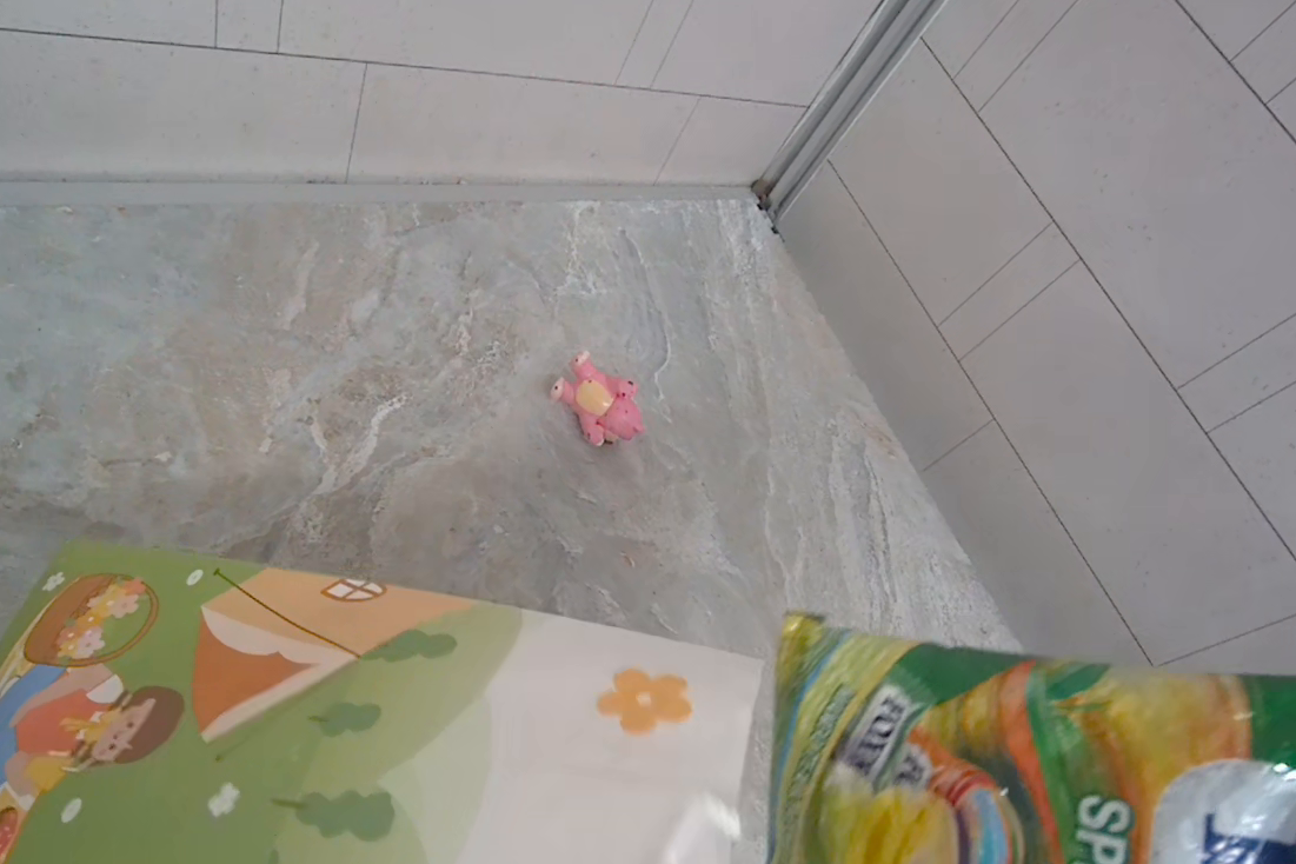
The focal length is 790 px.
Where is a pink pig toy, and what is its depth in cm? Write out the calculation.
Position in the image: (598, 397)
Edge pixels: (573, 366), (633, 437)
Span in the image = sqrt((633 - 573)^2 + (437 - 366)^2) = 93 px
Actual span ≈ 6.4 cm
Depth = focal length * actual span / span in the image = 790 * 6.4 / 93 = 54.4 cm
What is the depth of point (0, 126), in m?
0.45
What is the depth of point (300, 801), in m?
0.21
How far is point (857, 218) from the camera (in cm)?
77.2
